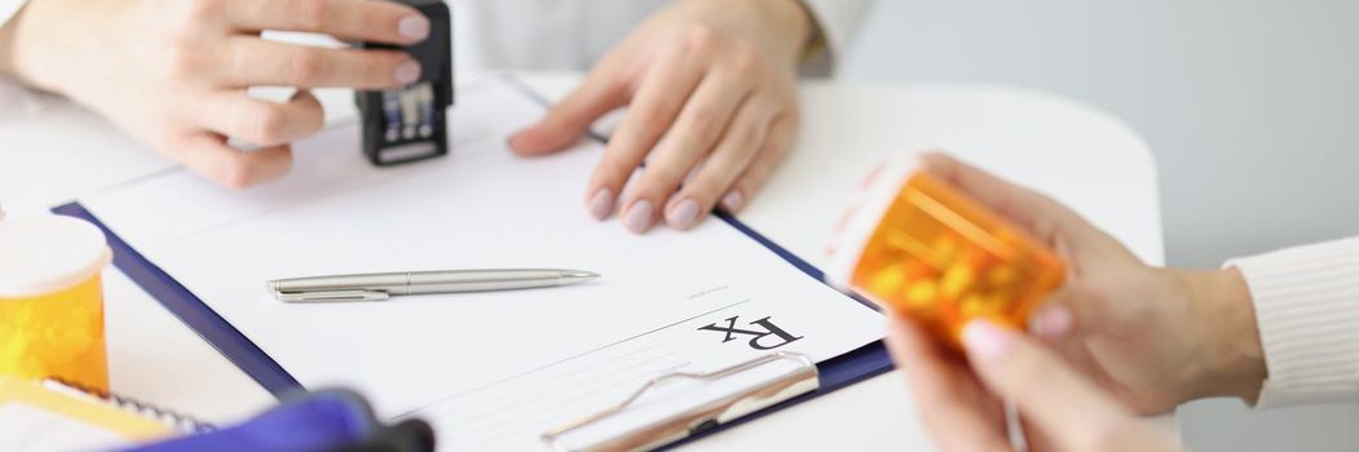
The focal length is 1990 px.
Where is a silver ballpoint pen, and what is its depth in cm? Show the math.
Pixel: (419, 283)
Endpoints: (269, 288), (598, 274)
Apparent size = √((598 − 269)² + (288 − 274)²) = 329 px
Real size ≈ 13.5 cm
Depth = focal length × real size / apparent size = 1990 × 13.5 / 329 = 81.7 cm
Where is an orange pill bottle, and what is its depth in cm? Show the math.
Pixel: (938, 255)
Endpoints: (843, 218), (1046, 295)
Apparent size = √((1046 − 843)² + (295 − 218)²) = 217 px
Real size ≈ 7.0 cm
Depth = focal length × real size / apparent size = 1990 × 7.0 / 217 = 64.2 cm
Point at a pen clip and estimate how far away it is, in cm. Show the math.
Pixel: (330, 296)
Endpoints: (273, 296), (391, 296)
Apparent size = 391 − 273 = 118 px
Real size ≈ 4.8 cm
Depth = focal length × real size / apparent size = 1990 × 4.8 / 118 = 80.9 cm
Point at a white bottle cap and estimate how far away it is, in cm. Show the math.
Pixel: (864, 218)
Endpoints: (828, 283), (901, 158)
Apparent size = √((901 − 828)² + (283 − 158)²) = 145 px
Real size ≈ 4.7 cm
Depth = focal length × real size / apparent size = 1990 × 4.7 / 145 = 64.5 cm
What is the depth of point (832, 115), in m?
1.04
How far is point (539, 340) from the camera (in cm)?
78.4
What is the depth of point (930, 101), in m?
1.06
